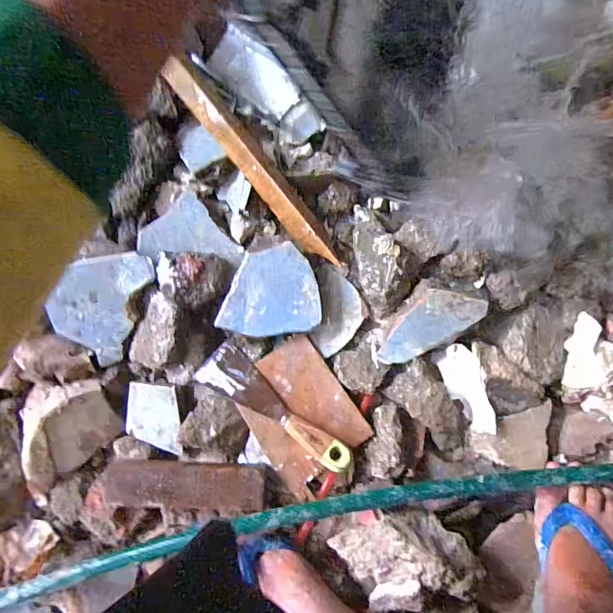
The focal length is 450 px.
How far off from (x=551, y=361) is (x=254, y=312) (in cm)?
35.1

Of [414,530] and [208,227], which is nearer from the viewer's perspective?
[414,530]

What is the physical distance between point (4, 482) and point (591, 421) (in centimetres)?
68.3

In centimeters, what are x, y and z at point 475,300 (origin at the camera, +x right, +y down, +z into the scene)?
(18.9, -0.7, 50.1)

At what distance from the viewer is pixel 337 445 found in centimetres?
50.0

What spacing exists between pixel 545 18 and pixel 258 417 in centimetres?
56.6

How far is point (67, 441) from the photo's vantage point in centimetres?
53.1

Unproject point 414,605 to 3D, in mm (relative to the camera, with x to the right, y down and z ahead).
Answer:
(111, 308, 459)

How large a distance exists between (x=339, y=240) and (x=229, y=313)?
168mm

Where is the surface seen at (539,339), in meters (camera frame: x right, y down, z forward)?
(0.271, 0.038, 0.519)

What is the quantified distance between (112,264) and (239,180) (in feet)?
0.60

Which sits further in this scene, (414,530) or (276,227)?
(276,227)

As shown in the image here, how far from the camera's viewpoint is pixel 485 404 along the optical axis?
50.6 centimetres

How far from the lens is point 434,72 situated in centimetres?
47.9

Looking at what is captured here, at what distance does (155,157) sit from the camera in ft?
1.82

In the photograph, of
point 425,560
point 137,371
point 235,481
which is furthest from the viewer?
point 137,371

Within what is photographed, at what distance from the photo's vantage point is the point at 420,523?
18.88 inches

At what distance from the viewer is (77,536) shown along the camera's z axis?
56.5 centimetres

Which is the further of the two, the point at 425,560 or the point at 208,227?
the point at 208,227

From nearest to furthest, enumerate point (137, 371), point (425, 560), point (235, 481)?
point (425, 560)
point (235, 481)
point (137, 371)

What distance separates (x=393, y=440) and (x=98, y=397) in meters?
0.35

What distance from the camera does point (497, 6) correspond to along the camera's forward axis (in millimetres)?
498

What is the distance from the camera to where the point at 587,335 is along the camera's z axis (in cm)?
51.5
